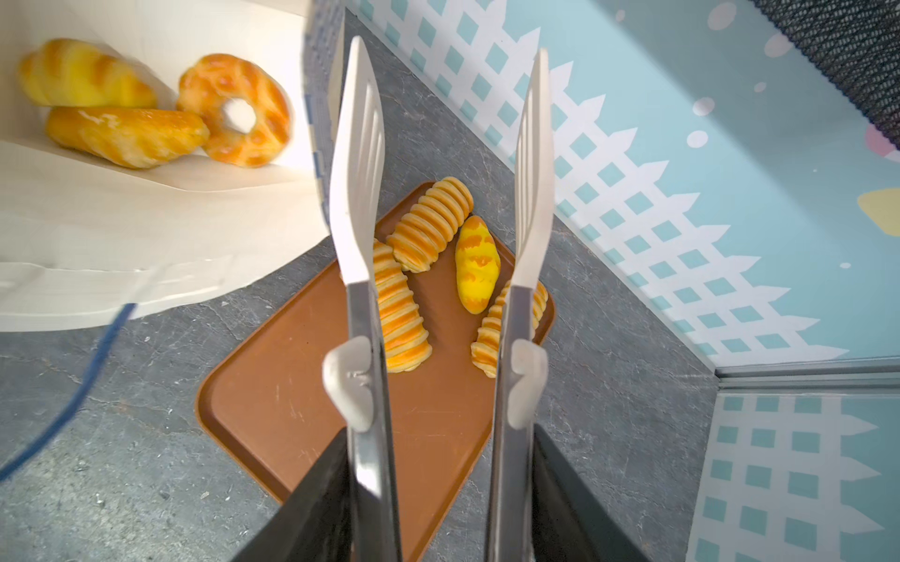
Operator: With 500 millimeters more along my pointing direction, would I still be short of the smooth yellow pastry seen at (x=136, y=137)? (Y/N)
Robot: N
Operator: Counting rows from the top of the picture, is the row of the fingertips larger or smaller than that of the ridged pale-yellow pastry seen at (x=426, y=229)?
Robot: The row number is larger for the fingertips.
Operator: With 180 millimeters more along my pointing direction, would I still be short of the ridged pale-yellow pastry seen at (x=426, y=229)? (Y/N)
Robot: Y
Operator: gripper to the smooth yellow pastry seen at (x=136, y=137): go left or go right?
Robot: My answer: left.
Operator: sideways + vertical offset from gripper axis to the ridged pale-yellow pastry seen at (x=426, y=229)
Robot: Move the gripper 0.6 inches to the left and 1.9 inches down.
